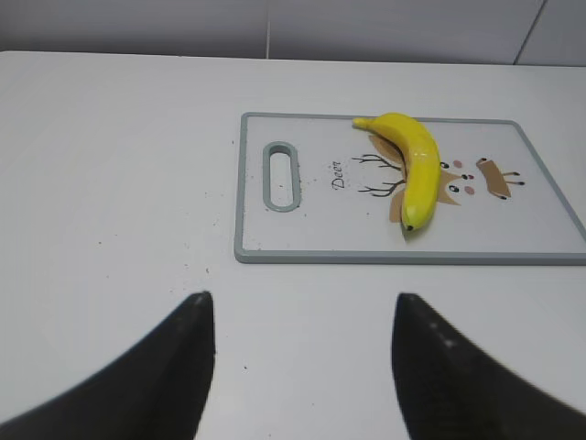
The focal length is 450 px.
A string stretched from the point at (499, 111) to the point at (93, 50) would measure 57.9 cm.
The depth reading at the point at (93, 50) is 65.9 cm.
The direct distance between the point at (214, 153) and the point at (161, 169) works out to 6.1 cm.
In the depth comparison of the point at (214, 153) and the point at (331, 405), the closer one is the point at (331, 405).
